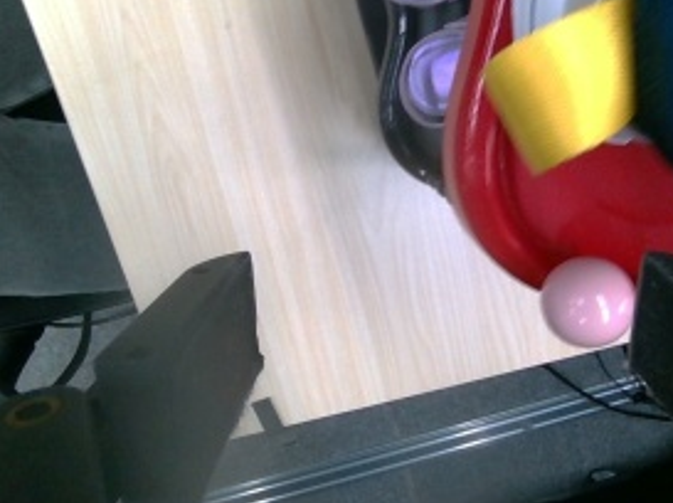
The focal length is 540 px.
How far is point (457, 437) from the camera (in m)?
1.37
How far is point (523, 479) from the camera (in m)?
1.44
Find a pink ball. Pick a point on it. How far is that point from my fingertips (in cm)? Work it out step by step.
Where the fingertips would meet: pixel (440, 282), depth ≈ 11.2 cm
Pink ball: pixel (590, 289), depth ≈ 17.7 cm
Ahead = object depth − fingertip depth = 17.7 − 11.2 = 6.5 cm
Right of the fingertips ≈ 5.5 cm
Down from the fingertips ≈ 0.6 cm
Total distance = √(ahead² + right² + down²) = √(6.5² + 5.5² + 0.6²) = 8.5 cm
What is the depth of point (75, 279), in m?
0.58
